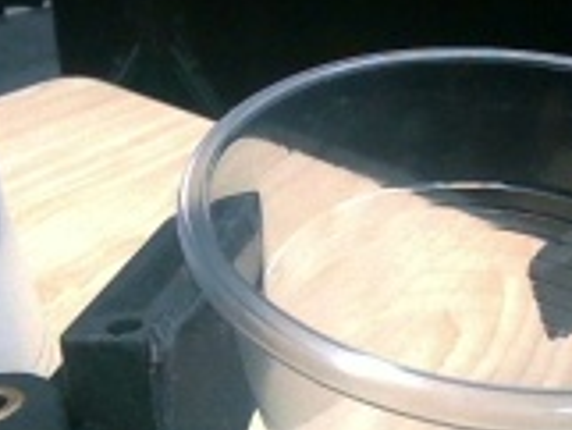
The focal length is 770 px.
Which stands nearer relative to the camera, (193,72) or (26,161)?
(26,161)

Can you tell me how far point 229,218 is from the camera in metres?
0.090

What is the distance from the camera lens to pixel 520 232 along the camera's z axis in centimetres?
12.0

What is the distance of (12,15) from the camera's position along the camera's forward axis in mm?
2433

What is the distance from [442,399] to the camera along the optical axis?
6.0 centimetres

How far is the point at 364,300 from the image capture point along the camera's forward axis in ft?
0.394

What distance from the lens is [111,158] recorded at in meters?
0.483

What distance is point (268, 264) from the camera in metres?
0.101

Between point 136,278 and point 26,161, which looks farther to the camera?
point 26,161

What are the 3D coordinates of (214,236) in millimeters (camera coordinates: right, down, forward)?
(-6, 2, 77)

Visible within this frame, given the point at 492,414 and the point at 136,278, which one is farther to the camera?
the point at 136,278

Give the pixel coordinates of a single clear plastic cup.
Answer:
(509,389)

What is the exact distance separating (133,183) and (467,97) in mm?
360

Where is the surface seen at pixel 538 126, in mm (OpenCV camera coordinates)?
(38, -14, 113)

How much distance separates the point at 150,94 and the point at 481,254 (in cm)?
147.8

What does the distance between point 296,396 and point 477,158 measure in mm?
62

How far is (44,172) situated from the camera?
0.465 meters
